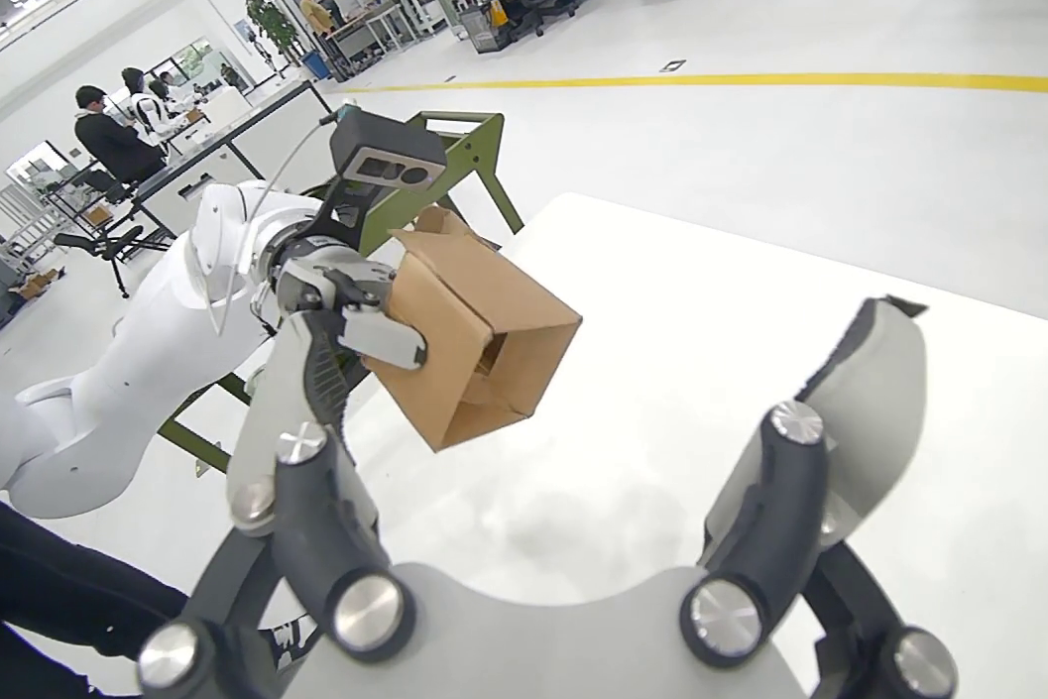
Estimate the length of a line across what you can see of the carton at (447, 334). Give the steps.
Physical span ≈ 11.5 cm
Edge pixels: (392, 289), (537, 407)
Apparent span = √((537 − 392)² + (407 − 289)²) = 187 px
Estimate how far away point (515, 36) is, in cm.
445.1
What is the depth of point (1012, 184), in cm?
116.9
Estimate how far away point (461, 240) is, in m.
0.312
